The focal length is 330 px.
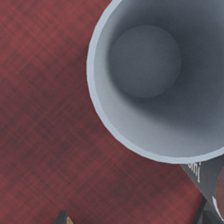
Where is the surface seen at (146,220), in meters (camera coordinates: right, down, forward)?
(0.030, 0.094, 0.287)

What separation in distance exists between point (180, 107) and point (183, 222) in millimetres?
121

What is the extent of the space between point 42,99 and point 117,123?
0.383ft

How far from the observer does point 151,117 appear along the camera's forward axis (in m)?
0.215

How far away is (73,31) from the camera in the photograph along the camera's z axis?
25.5 cm

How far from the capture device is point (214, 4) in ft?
0.563

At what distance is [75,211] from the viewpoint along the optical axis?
11.09 inches

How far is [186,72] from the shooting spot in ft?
0.817

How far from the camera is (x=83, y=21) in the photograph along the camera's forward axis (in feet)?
0.834

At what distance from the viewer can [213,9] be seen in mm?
177

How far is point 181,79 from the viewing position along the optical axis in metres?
0.254

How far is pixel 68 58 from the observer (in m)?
0.258

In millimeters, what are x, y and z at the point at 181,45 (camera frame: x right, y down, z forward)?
(53, -50, 251)

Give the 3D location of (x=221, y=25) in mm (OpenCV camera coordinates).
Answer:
(60, -48, 183)
